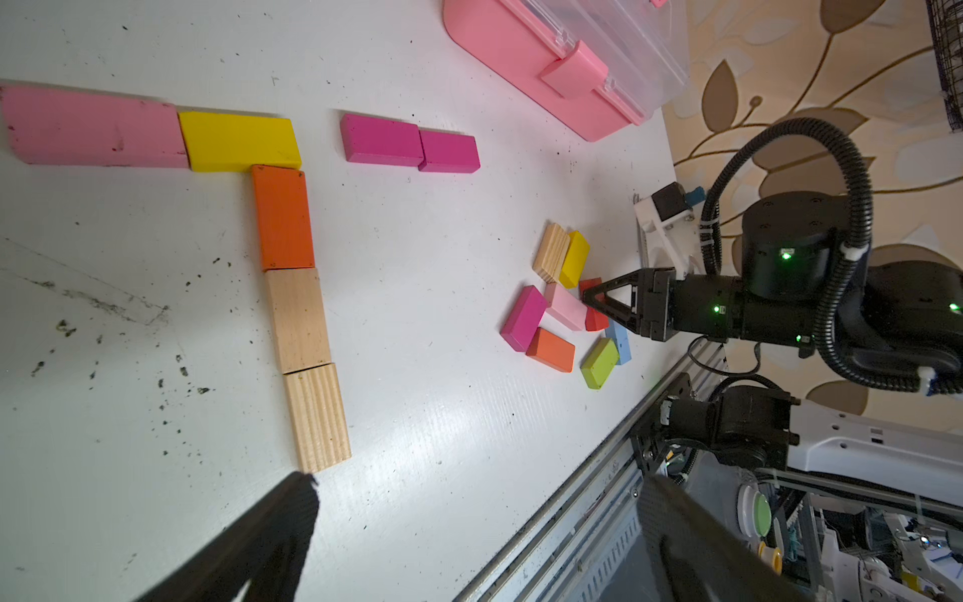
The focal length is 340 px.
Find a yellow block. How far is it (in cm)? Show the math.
Location: (232, 143)
Opposite edges: (240, 115), (240, 171)
Apparent size = 171 - 115 = 56 px
Actual size ≈ 3.2 cm
Depth = focal length · actual size / apparent size = 340 · 3.2 / 56 = 19.4 cm
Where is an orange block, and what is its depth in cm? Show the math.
Location: (286, 243)
Opposite edges: (278, 167), (288, 268)
Apparent size = √((288 - 278)² + (268 - 167)²) = 101 px
Actual size ≈ 6.0 cm
Depth = focal length · actual size / apparent size = 340 · 6.0 / 101 = 20.2 cm
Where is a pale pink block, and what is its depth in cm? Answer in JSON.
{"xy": [145, 130], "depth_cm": 17.4}
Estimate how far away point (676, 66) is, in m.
0.347
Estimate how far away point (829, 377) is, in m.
0.595
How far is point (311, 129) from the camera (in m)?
0.240
